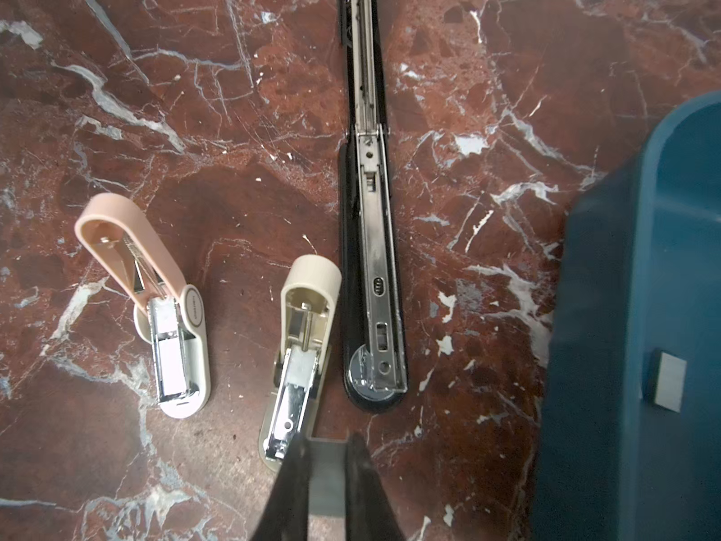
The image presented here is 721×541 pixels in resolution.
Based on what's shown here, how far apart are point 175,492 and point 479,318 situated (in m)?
0.193

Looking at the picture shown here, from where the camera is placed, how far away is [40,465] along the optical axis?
148mm

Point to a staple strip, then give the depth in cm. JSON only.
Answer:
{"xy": [326, 478], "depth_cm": 8.3}

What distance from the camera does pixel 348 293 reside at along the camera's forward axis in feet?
0.579

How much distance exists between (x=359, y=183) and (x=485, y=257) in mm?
91

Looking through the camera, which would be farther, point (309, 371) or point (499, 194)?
point (499, 194)

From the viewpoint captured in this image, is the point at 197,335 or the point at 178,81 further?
the point at 178,81

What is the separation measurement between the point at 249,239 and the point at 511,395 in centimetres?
17.6

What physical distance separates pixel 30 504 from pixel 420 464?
0.214 meters

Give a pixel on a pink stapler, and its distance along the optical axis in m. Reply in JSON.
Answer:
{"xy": [150, 290], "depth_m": 0.148}

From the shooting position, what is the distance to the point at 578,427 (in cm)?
14.3

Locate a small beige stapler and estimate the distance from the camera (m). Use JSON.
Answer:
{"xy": [304, 346], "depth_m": 0.148}

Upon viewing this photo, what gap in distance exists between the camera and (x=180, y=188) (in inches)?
7.44

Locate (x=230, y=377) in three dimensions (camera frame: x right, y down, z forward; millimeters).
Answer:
(-76, 58, 168)

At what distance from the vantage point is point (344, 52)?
0.725 feet

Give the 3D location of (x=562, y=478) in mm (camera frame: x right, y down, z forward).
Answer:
(87, 86, 145)

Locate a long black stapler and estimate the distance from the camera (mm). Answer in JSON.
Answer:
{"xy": [371, 262], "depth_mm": 160}

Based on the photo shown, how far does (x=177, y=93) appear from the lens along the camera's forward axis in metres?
0.203

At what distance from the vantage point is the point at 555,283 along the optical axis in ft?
0.653

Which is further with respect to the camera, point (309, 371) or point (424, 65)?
point (424, 65)

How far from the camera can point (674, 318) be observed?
19.6 centimetres
